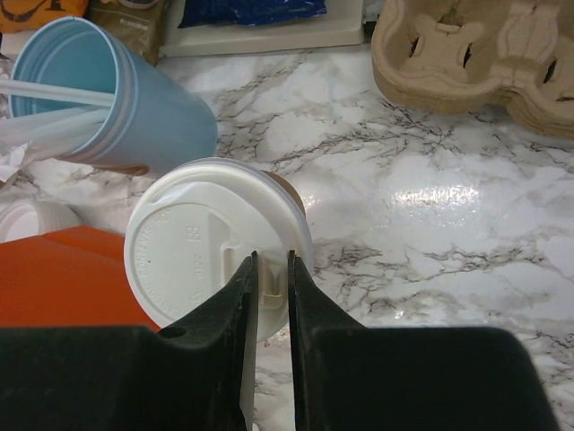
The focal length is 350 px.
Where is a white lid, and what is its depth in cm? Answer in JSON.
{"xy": [194, 247], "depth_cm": 15.3}
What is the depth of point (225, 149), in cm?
39.6
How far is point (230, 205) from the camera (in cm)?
14.2
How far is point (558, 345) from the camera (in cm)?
30.7
